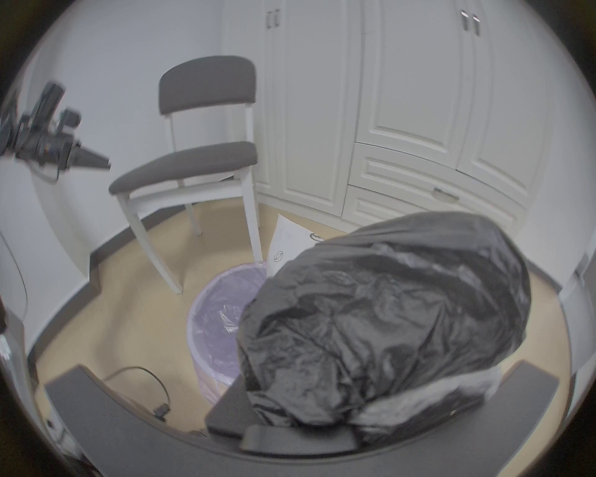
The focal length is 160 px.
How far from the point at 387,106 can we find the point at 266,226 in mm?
772

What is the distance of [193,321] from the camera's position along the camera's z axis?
232mm

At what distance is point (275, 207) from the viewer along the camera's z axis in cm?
102.5

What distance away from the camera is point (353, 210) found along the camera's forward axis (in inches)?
28.98

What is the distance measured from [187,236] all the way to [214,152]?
0.595 metres

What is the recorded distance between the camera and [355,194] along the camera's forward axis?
681 mm

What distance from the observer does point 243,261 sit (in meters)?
0.657

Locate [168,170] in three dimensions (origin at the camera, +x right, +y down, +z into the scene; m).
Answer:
(-0.262, -0.138, 0.258)

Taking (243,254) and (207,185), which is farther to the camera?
(243,254)

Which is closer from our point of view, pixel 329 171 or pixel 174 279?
pixel 174 279

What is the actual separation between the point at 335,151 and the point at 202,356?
761mm

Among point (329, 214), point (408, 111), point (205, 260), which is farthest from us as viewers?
point (329, 214)

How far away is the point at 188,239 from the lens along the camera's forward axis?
75.3 cm

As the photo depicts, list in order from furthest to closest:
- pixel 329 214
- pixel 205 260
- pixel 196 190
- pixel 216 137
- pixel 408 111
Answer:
1. pixel 216 137
2. pixel 329 214
3. pixel 205 260
4. pixel 408 111
5. pixel 196 190

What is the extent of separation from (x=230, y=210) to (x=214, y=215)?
112 millimetres

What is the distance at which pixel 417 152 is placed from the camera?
1.477 ft

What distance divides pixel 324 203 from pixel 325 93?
500 mm

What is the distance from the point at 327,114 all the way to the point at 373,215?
47.9 cm

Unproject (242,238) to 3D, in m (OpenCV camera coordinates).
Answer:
(-0.273, -0.004, 0.777)

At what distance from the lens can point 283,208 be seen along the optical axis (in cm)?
99.4

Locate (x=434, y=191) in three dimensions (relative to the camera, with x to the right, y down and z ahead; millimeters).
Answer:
(515, -179, 477)

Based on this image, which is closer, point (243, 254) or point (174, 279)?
point (174, 279)

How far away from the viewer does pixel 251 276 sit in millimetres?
325
